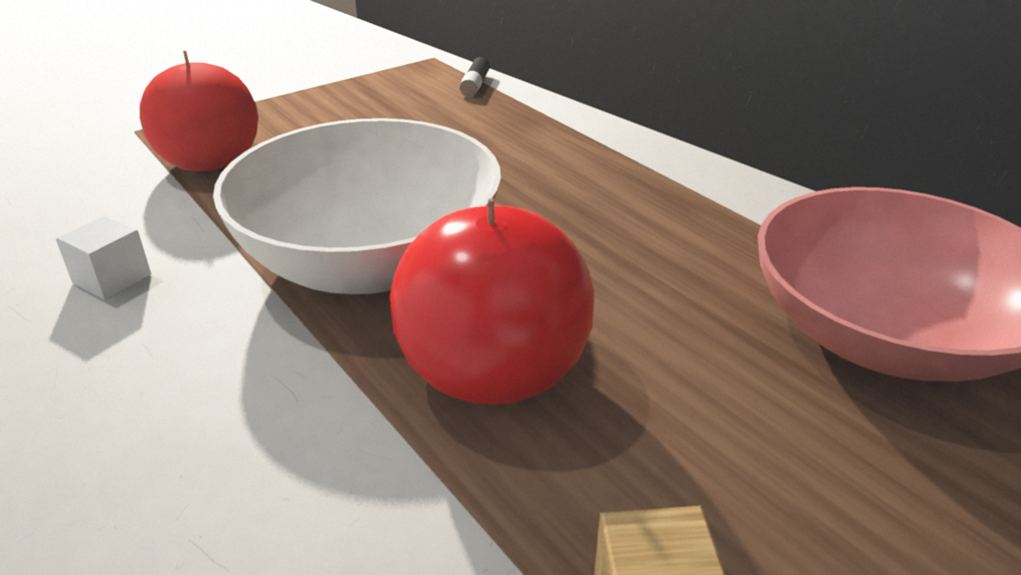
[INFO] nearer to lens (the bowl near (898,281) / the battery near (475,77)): The bowl.
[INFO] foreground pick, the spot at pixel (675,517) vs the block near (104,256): The spot at pixel (675,517).
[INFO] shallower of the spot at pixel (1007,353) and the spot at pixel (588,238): The spot at pixel (1007,353).
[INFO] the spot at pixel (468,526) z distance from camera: 29 cm.
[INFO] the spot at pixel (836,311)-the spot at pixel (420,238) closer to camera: The spot at pixel (420,238).
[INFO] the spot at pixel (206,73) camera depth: 49 cm.
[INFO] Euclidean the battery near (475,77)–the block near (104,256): 31 cm.
